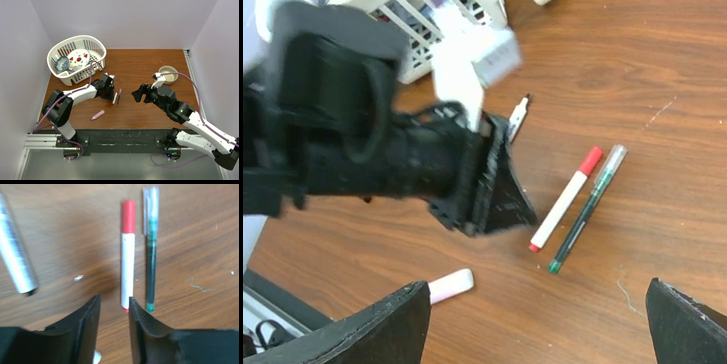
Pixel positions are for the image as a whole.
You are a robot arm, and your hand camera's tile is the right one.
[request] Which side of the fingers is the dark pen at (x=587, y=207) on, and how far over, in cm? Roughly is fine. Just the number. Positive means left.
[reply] -5
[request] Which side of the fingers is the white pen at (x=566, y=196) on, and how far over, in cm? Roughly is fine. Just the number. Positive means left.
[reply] -3
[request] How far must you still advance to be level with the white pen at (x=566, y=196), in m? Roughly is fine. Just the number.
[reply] 0.22
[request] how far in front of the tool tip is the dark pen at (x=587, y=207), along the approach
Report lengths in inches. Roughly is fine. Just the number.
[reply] 8
